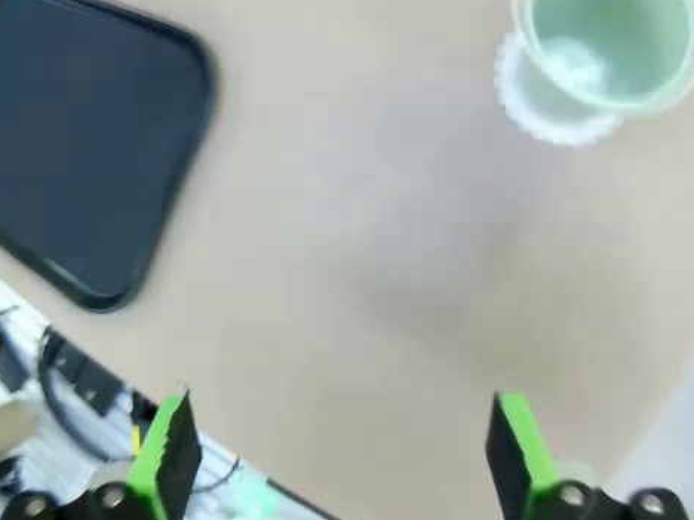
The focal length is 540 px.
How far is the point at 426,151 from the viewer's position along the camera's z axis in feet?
1.253

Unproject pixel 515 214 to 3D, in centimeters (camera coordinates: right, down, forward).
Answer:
(12.1, -3.3, 37.4)

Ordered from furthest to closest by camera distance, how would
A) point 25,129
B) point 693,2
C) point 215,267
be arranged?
point 25,129, point 215,267, point 693,2

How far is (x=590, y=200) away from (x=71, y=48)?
46.8cm

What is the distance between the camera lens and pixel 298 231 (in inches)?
16.22

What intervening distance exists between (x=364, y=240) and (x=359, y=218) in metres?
0.017

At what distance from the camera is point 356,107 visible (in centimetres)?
38.9

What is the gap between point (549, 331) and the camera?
1.241 feet

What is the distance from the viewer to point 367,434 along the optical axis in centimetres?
42.2

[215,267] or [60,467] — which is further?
[60,467]

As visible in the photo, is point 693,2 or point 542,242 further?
point 542,242

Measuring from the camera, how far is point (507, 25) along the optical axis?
35.5 centimetres

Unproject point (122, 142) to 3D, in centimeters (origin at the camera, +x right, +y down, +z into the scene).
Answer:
(-19.5, -10.3, 43.6)

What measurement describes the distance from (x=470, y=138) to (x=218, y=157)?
0.196m

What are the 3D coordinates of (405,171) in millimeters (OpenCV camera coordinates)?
(43, -65, 387)

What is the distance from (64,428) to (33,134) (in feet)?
1.444

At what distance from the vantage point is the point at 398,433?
16.35 inches

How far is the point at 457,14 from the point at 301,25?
119 mm

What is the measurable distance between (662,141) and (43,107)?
0.539m

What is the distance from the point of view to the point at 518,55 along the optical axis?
0.356 m

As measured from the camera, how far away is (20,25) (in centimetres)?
44.9

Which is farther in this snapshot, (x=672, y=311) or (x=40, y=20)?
(x=40, y=20)

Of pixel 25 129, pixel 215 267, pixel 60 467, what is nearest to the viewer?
pixel 215 267
